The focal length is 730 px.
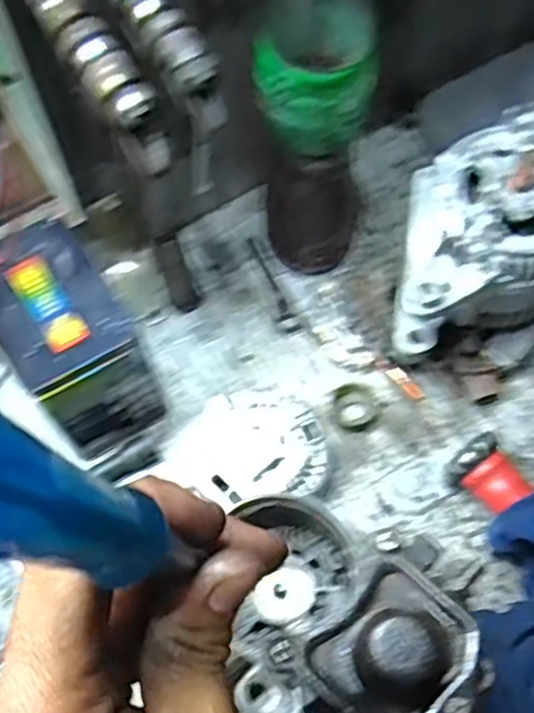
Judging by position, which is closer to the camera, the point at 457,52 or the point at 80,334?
the point at 80,334

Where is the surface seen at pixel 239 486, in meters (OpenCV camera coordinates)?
(-0.021, 0.103, 0.554)

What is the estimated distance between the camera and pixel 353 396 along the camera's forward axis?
2.017ft

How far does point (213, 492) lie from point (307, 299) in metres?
0.205

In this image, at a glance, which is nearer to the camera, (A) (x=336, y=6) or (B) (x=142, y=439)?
(A) (x=336, y=6)

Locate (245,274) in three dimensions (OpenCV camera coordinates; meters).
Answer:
(-0.020, -0.065, 0.694)

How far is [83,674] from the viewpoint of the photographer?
0.503ft

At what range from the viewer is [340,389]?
0.615m

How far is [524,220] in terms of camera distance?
1.799ft

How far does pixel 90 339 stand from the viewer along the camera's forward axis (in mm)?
529

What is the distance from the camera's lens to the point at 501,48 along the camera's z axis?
79.3cm

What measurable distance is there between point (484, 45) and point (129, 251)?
0.396 metres

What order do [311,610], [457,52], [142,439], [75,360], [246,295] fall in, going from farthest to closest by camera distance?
[457,52], [246,295], [142,439], [75,360], [311,610]

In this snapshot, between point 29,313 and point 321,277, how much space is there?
25.9cm

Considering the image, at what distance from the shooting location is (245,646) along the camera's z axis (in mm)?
349

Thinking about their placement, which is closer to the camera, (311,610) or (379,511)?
(311,610)

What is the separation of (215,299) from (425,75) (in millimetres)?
301

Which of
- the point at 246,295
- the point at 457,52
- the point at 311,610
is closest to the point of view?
the point at 311,610

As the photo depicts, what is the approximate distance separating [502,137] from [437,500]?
0.271 m

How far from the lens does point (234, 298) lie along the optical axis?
26.92 inches

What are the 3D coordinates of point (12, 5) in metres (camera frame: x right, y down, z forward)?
(-0.149, -0.196, 0.487)

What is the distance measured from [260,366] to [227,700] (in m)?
0.471

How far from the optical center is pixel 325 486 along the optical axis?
579 mm
